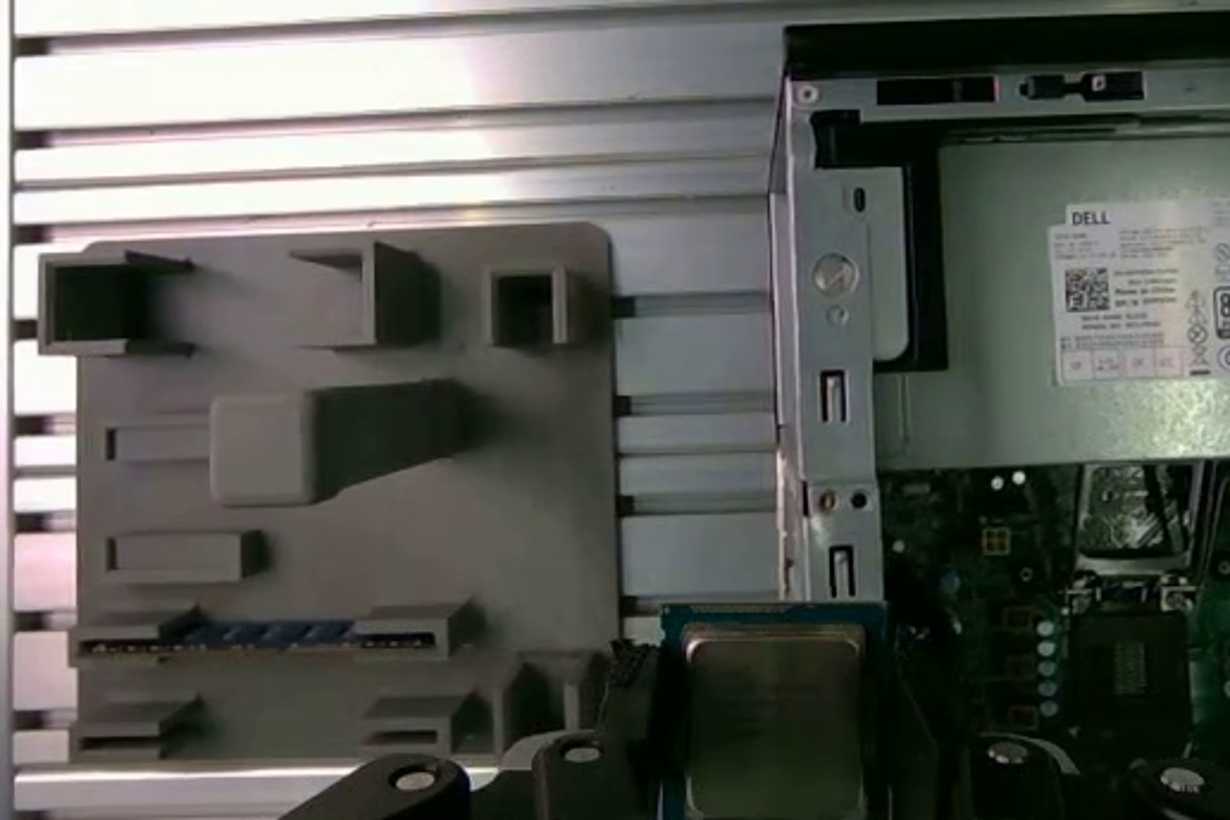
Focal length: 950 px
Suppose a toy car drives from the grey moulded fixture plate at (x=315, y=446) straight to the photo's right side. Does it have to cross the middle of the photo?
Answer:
Yes.
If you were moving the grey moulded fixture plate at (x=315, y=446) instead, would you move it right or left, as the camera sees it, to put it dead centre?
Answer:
Right.
